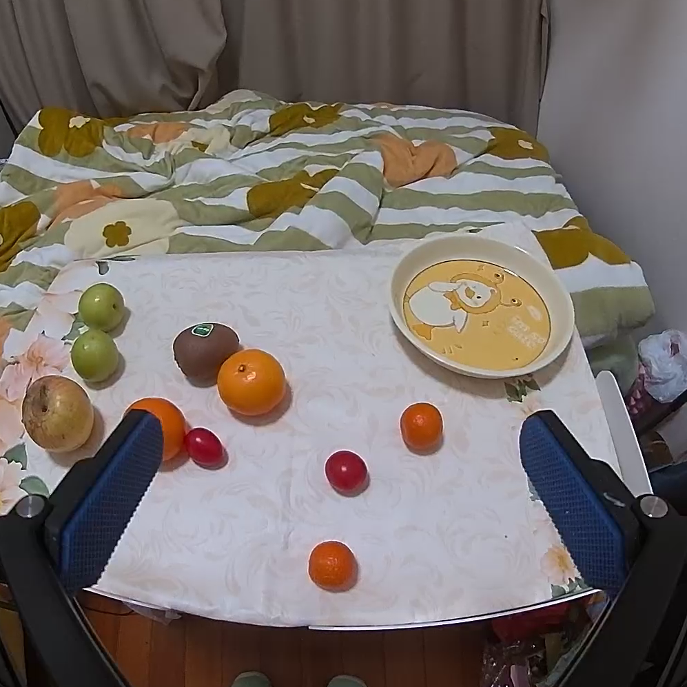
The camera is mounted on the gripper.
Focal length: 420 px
Hmm, which would you say is smaller in real life, the larger orange located at <251, 382> or the round red cherry tomato located at <346, 471>? -> the round red cherry tomato
If the robot picked up the small orange mandarin located at <332, 564> and carried it to the green sticker located at <202, 331>, would that object end up farther from the camera or closer to it than where it started? -> farther
Compared to the small orange mandarin located at <332, 564>, does the green sticker located at <202, 331> lie to the left or the right in this wrist-camera image? -> left
the move from the small orange mandarin located at <332, 564> to the round red cherry tomato located at <346, 471> in camera left/right, up/down, forward/back? Measure in cm. -> right 1.0 centimeters, up 4.8 centimeters and forward 5.7 centimeters
